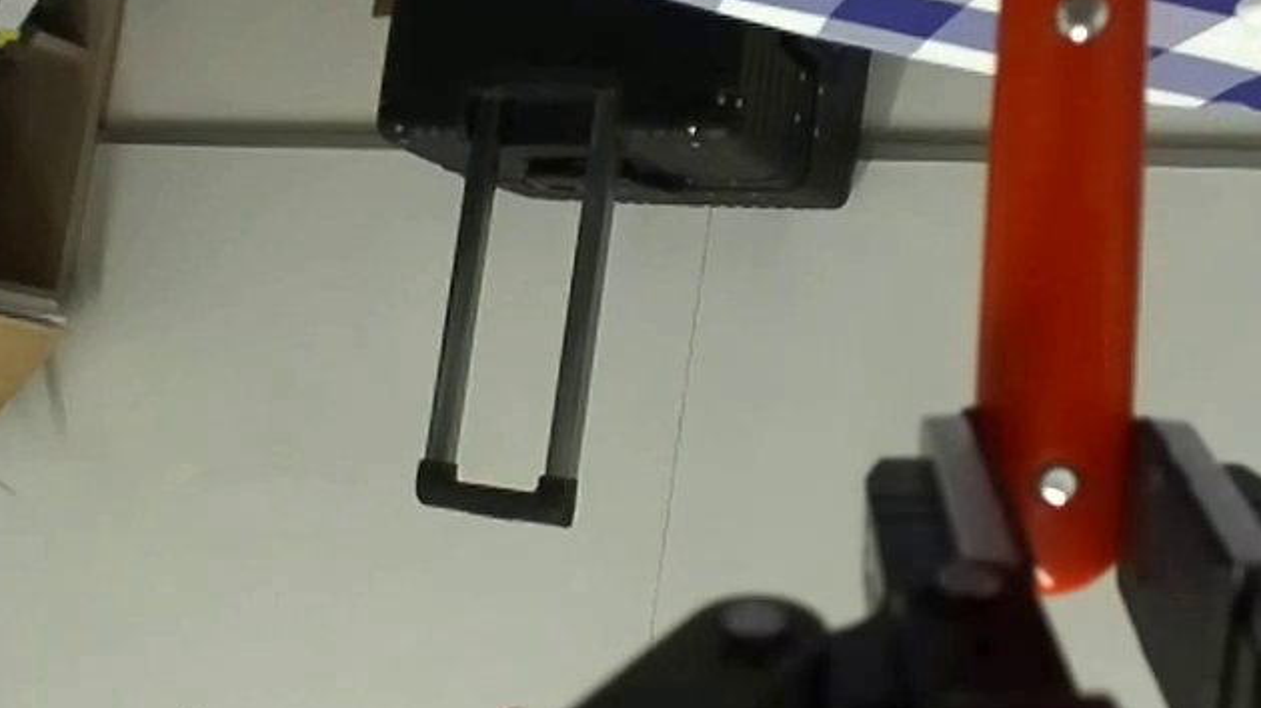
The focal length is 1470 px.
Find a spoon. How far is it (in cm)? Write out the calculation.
Pixel: (1065, 173)
Endpoints: (991, 109), (1142, 115)
Apparent size = √((1142 − 991)² + (115 − 109)²) = 151 px
True size ≈ 1.6 cm
Depth = focal length × true size / apparent size = 1470 × 1.6 / 151 = 15.6 cm
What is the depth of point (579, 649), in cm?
155.1
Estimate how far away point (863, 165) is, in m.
1.457
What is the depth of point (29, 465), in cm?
195.3
